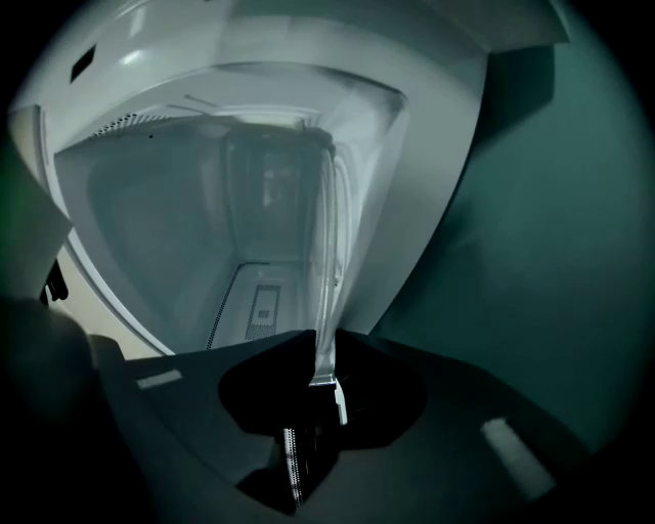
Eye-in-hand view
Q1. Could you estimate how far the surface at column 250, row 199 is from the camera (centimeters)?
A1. 27.3 cm.

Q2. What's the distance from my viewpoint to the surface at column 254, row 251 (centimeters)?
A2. 35.8 cm.

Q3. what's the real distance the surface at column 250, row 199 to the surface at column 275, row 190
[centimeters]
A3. 5.4 cm.

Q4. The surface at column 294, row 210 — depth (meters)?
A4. 0.301 m.

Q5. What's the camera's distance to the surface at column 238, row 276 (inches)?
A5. 13.2 in.

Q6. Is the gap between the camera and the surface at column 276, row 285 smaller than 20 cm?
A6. No.

